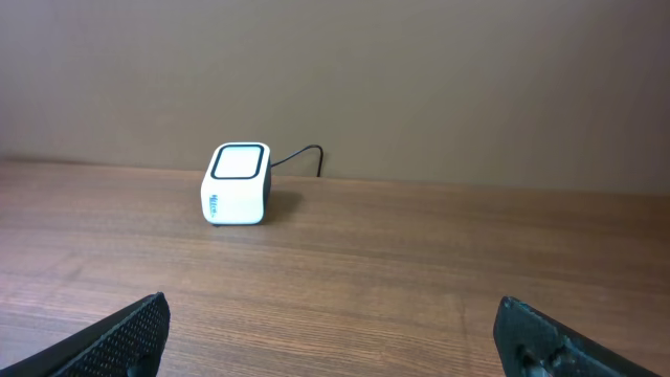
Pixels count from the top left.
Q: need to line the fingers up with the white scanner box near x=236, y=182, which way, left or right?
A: left
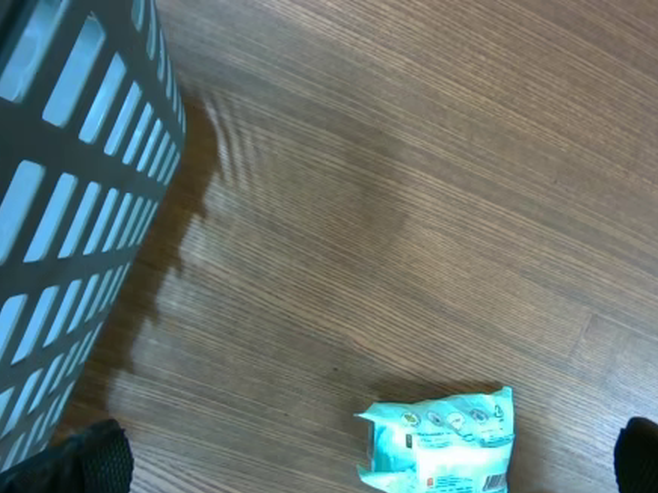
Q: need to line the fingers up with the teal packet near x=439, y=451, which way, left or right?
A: right
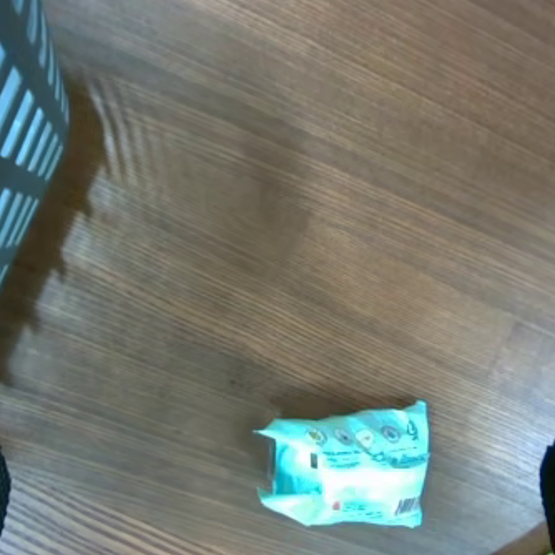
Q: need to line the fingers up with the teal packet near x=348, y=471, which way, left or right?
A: right
